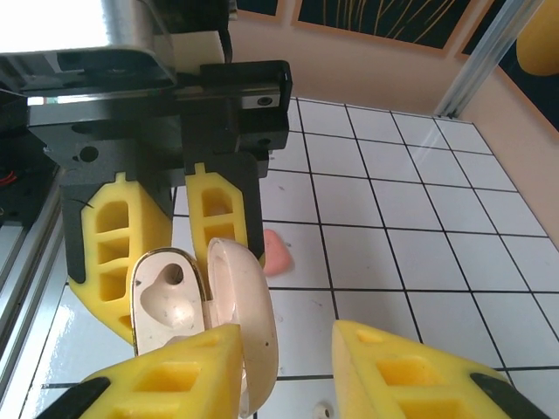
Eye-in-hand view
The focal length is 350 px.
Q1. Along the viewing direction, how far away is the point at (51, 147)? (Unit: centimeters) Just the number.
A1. 12.9

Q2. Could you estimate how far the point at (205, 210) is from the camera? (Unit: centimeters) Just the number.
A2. 12.7

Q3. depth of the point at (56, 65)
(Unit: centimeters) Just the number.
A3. 10.7

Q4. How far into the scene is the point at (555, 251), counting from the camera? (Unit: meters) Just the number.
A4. 0.548

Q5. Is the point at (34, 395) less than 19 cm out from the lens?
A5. No

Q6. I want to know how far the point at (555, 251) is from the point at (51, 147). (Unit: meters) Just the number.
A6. 0.680

